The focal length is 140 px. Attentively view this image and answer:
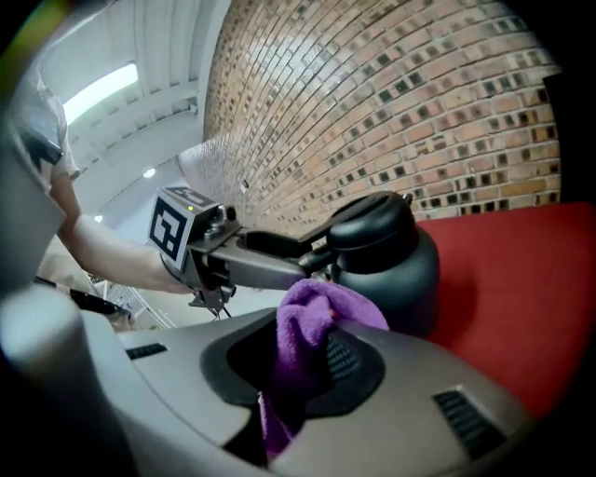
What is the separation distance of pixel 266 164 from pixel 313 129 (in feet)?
1.832

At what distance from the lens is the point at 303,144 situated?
0.757 meters

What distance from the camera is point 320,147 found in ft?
2.289

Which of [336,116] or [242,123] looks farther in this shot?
[242,123]

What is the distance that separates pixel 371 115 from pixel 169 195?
0.713 m

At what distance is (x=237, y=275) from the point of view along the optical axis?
0.440ft

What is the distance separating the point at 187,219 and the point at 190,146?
2.489m

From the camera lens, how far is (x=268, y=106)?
70.4 cm

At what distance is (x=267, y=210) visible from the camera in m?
1.587

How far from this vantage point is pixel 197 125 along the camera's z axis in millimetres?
1370

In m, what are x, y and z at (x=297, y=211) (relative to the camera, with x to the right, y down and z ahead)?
(0.007, -0.216, 1.213)

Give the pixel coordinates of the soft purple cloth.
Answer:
[313, 316]

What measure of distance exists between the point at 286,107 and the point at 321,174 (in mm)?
458

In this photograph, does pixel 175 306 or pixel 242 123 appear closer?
pixel 242 123

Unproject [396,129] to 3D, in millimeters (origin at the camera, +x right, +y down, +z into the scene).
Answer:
(396, -425, 407)

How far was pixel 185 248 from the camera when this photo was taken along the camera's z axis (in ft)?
0.383

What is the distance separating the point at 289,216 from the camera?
53.42 inches

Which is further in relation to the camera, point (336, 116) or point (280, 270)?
point (336, 116)
